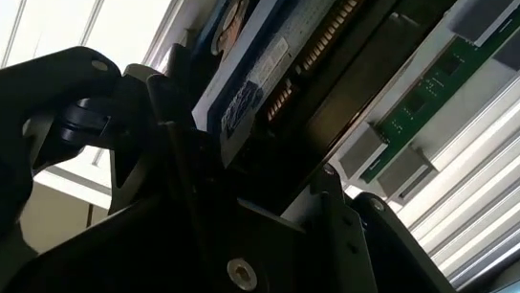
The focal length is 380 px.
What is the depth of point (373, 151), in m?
0.241
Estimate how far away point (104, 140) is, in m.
0.106
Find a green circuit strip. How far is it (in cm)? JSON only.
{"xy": [461, 59], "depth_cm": 21.8}
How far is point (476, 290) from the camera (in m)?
0.356
